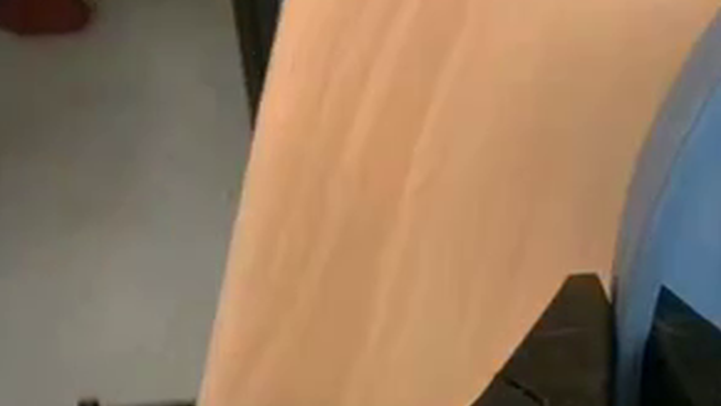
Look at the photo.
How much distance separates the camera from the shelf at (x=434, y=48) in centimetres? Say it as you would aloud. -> Seventeen centimetres
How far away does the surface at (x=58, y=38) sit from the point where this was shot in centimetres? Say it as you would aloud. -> One hundred twenty-five centimetres
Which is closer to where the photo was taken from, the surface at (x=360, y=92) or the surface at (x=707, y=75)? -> The surface at (x=707, y=75)
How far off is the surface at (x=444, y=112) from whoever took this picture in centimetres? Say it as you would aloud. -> Eighteen centimetres
